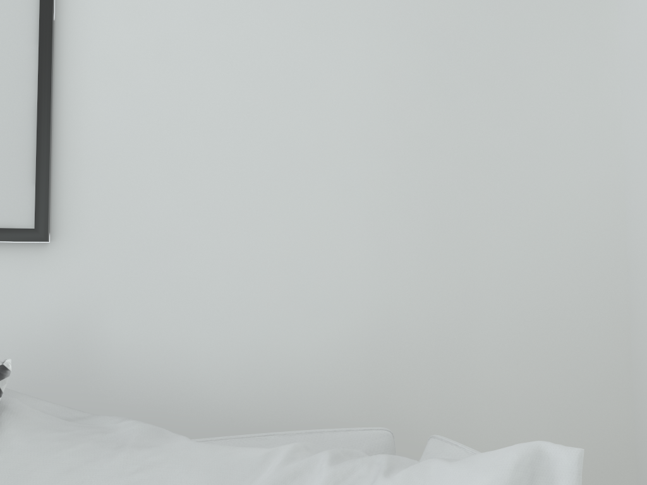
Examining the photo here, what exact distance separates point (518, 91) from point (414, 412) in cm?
68

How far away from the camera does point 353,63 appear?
1.05m

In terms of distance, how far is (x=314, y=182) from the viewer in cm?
102

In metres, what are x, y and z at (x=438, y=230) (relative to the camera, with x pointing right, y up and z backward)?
(0.22, 0.02, -1.09)

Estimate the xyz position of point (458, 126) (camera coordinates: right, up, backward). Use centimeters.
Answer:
(27, 23, -111)

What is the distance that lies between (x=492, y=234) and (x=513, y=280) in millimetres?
104

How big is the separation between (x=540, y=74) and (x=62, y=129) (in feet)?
3.07

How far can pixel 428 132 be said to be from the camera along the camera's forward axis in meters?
1.09

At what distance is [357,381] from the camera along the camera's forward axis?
102 cm

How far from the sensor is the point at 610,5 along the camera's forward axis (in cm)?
125

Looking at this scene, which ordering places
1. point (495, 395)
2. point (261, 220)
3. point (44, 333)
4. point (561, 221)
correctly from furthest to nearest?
point (561, 221)
point (495, 395)
point (261, 220)
point (44, 333)

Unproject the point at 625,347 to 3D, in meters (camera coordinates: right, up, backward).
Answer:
(0.65, -0.23, -1.21)

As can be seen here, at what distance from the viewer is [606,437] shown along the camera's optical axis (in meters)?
1.18

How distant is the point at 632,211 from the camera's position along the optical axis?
1.21 m

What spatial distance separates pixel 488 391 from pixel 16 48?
1.02 m

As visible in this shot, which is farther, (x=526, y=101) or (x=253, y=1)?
(x=526, y=101)

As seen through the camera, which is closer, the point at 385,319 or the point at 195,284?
the point at 195,284

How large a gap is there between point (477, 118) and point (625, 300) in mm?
518

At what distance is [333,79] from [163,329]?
54 centimetres

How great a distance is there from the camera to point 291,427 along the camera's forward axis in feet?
3.19

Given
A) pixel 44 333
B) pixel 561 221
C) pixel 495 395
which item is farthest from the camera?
pixel 561 221

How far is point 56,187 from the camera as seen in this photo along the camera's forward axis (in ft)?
2.89

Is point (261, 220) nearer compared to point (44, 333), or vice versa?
point (44, 333)
